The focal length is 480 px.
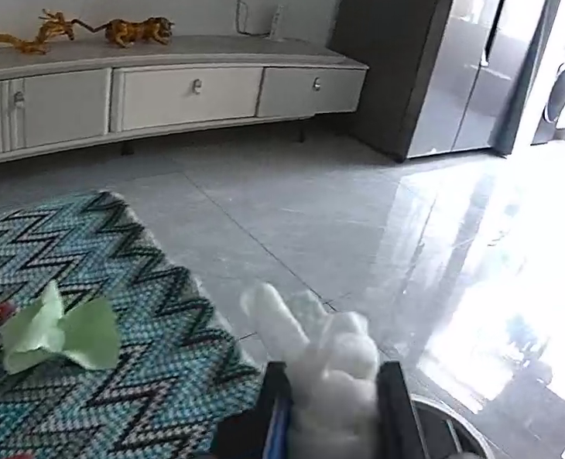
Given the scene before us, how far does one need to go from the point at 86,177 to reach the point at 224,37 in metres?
0.844

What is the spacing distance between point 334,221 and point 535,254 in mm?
801

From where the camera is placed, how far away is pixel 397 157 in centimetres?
213.6

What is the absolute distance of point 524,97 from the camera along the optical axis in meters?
2.463

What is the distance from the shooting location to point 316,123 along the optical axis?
234.5 cm

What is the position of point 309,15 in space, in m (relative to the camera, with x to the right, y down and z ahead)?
(0.108, -1.034, 2.130)

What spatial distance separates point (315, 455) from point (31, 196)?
59.41 inches

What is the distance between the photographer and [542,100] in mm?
2642

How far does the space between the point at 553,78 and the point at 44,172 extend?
9.537 feet

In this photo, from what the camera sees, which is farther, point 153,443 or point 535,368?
point 535,368

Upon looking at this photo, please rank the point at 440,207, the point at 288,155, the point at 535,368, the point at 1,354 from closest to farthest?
the point at 1,354, the point at 535,368, the point at 440,207, the point at 288,155

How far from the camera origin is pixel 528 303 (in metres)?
1.350

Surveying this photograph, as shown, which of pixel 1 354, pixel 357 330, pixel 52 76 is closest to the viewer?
pixel 357 330

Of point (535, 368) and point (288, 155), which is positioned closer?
point (535, 368)

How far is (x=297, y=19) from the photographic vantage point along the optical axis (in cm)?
210.1

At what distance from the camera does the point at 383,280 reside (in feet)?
4.362

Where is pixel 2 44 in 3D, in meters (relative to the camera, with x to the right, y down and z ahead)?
(-0.957, -0.623, 1.317)

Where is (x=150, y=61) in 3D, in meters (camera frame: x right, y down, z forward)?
(-0.447, -0.556, 1.473)

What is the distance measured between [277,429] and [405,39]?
212.4cm

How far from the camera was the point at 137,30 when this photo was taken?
153.0 cm

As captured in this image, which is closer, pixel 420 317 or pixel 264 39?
pixel 420 317

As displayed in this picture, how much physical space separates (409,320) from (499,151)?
190.0 cm

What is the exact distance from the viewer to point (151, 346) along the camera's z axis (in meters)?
0.355
